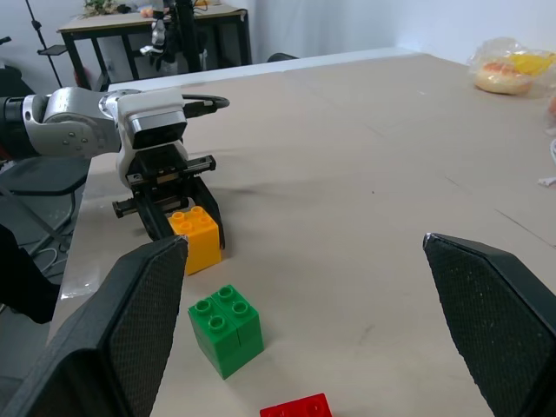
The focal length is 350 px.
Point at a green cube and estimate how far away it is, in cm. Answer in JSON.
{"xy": [224, 328], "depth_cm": 18.8}
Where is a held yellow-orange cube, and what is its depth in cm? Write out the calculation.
Location: (195, 238)
Edges: (189, 210), (208, 267)
Size in pixels = sqrt((208 - 189)^2 + (267 - 210)^2) = 60 px
Actual size: about 4.8 cm
Depth = focal length * actual size / size in pixels = 350 * 4.8 / 60 = 28.0 cm
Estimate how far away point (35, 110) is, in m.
0.302
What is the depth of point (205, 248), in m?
0.268
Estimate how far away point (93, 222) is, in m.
0.339
